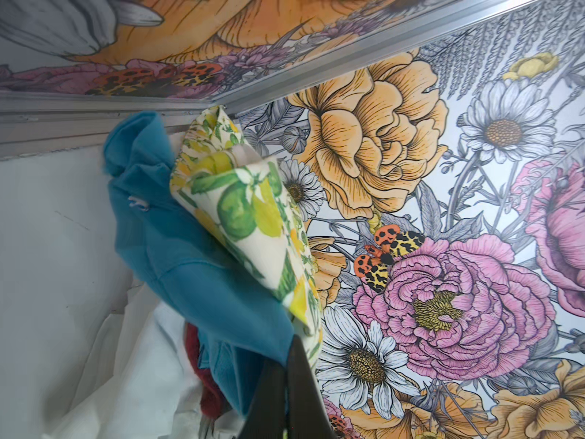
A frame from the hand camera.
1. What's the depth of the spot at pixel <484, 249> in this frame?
46.3 cm
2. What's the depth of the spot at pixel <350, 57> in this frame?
37.8 cm
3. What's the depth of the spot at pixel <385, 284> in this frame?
54.4 cm
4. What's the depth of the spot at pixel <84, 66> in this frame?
19.5 cm
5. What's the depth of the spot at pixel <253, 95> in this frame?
44.5 cm
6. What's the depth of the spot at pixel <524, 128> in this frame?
38.3 cm
